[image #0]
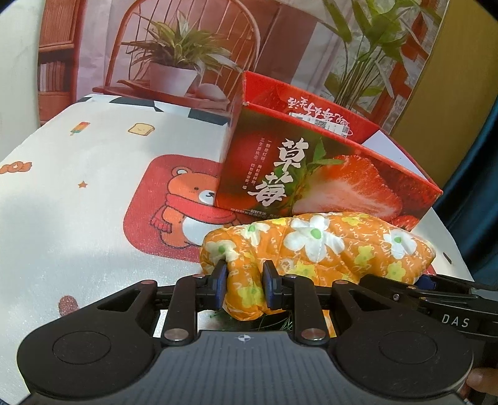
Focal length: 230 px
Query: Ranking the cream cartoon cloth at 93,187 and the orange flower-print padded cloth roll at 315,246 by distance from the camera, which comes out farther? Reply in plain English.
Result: Probably the cream cartoon cloth.
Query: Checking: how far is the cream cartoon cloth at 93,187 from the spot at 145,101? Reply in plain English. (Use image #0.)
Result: 0.314 m
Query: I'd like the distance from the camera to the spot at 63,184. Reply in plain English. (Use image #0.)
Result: About 0.209 m from the camera.
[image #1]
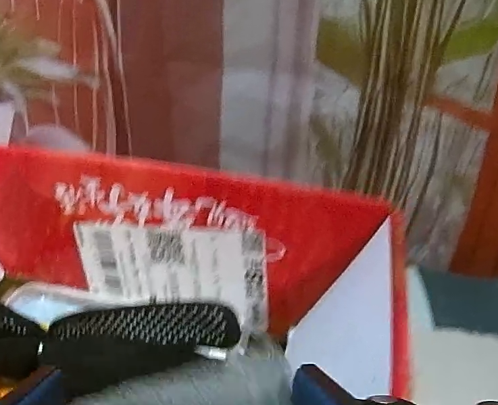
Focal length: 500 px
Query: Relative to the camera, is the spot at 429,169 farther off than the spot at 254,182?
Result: Yes.
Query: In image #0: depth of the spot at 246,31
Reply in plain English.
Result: Roughly 0.452 m.
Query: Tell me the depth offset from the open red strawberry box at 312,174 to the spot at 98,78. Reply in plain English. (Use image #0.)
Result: Something like 0.267 m.
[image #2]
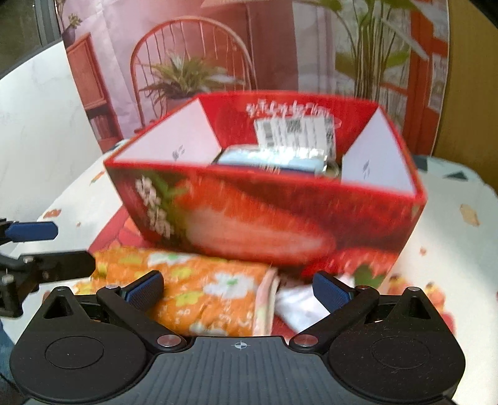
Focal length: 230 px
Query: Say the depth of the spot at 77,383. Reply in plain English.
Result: Maybe 0.032 m.
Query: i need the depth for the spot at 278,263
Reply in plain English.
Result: It's roughly 0.228 m from the lens.
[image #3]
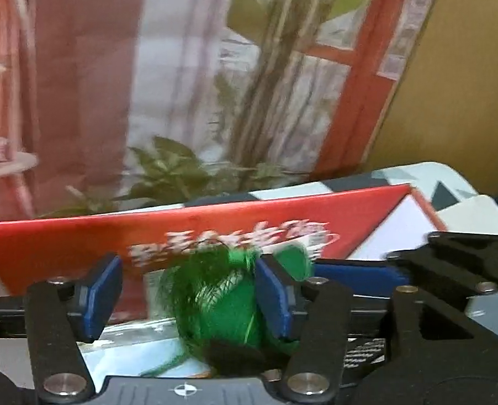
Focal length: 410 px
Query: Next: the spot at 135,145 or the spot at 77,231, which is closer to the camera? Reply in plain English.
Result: The spot at 77,231 sits closer.
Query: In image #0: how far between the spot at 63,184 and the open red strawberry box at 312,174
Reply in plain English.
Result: Around 0.281 m, point to point.
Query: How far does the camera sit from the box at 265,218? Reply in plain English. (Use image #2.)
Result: 0.191 m from the camera.
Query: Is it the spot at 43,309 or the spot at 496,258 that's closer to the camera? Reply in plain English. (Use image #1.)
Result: The spot at 43,309 is closer.
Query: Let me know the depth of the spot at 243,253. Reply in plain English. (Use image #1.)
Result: Depth: 0.313 m.
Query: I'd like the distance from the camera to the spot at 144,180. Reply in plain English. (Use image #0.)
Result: It's roughly 0.257 m from the lens.
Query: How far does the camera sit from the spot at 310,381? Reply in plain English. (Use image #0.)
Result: The depth is 0.041 m.
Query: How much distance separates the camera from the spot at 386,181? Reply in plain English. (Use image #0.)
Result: Maybe 0.226 m.
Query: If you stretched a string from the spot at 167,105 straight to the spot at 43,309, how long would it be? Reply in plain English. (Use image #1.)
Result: Around 0.291 m.
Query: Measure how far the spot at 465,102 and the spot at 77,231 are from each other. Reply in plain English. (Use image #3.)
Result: Roughly 0.573 m in a straight line.
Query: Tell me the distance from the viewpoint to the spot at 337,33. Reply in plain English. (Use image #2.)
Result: I'd say 0.378 m.
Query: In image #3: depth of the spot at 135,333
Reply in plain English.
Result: Looks like 0.263 m.
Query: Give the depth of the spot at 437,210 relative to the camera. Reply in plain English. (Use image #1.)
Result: About 0.540 m.
